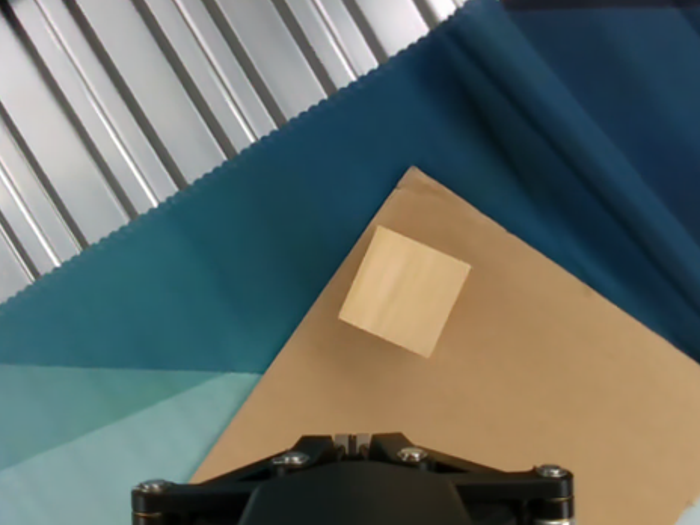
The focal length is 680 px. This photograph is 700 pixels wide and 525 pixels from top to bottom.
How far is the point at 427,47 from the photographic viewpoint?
1.485 feet

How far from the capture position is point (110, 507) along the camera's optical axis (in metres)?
0.478

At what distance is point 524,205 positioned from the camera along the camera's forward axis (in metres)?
0.455

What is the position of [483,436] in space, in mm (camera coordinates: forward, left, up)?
(459, -90, -118)

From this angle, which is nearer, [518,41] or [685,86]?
[518,41]

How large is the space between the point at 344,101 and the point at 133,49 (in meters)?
0.146

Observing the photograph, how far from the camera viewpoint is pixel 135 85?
46.3cm

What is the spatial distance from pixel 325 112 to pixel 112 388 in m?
0.240

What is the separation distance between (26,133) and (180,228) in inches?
4.80

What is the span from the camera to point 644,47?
1.471 ft

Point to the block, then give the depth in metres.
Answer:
(406, 290), 0.398 metres

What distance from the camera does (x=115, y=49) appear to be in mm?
462

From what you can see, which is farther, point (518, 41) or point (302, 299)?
point (302, 299)

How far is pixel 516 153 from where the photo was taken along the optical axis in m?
0.451

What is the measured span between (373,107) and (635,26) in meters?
0.179

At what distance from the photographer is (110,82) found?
463mm

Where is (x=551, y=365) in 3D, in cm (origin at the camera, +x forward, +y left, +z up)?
(45.5, -13.5, -6.9)
